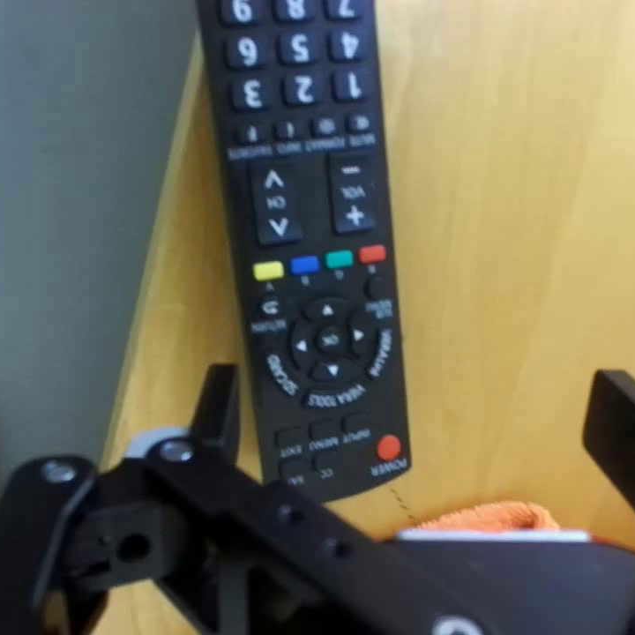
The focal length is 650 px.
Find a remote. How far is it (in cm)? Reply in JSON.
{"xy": [292, 64], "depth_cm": 17.1}
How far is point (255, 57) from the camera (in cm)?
16.7
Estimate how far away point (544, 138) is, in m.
0.232
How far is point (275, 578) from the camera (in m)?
0.086
